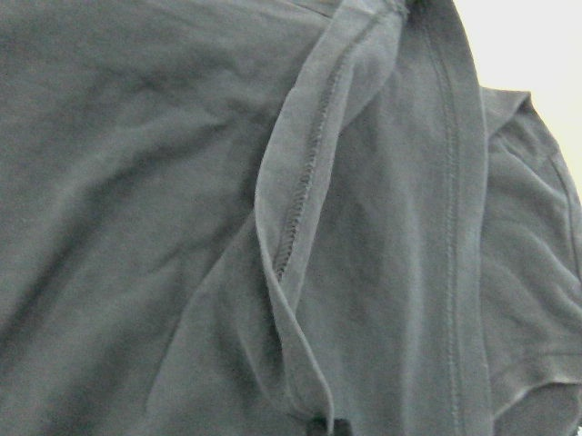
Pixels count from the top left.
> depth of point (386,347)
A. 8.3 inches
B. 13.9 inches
A. 8.3 inches
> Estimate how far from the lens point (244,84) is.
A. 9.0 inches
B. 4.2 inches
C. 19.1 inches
A. 9.0 inches
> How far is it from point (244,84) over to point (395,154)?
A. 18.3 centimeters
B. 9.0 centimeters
B. 9.0 centimeters
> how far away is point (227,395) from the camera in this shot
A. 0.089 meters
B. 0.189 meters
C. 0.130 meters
B. 0.189 meters
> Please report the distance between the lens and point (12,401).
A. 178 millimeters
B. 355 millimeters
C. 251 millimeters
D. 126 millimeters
A. 178 millimeters
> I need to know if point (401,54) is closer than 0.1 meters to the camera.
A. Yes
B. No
B. No
